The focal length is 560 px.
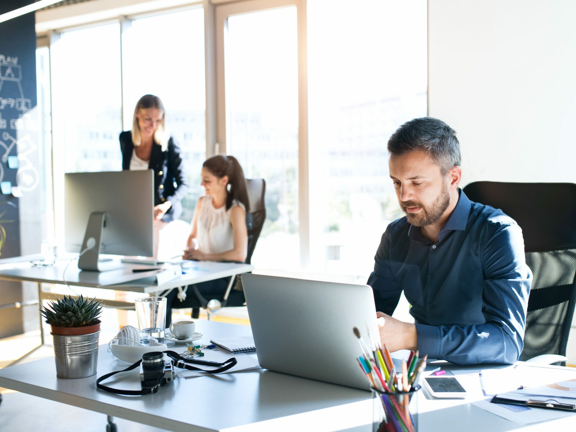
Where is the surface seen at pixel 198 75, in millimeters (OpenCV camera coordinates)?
(-773, -1211, 4816)

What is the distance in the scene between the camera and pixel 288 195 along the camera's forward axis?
452 cm

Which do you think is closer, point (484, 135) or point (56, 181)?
point (484, 135)

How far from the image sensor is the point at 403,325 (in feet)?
4.16

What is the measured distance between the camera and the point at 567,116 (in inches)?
129

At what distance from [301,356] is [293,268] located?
330 centimetres

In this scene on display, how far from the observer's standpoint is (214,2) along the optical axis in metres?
4.67

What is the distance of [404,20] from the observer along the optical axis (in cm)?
396

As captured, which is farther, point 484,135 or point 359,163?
point 359,163

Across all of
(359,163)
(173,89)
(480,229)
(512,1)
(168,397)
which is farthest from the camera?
(173,89)

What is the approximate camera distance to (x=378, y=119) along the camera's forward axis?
4127 mm

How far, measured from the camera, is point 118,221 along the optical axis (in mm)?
2807

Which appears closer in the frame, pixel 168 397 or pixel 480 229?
pixel 168 397

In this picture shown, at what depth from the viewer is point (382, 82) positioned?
4.08 meters

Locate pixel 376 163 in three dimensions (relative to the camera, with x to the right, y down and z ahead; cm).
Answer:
(66, -39, 417)

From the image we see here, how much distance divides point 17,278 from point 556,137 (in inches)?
124

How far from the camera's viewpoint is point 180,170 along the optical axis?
3.93 metres

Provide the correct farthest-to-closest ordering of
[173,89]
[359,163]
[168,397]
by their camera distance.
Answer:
[173,89]
[359,163]
[168,397]

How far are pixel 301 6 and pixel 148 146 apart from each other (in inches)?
63.2

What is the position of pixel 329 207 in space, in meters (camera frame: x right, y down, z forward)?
(0.33, -0.06, 4.41)

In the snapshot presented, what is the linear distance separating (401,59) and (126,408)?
11.4 ft

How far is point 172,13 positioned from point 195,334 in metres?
4.05

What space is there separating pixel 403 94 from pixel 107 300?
245 centimetres
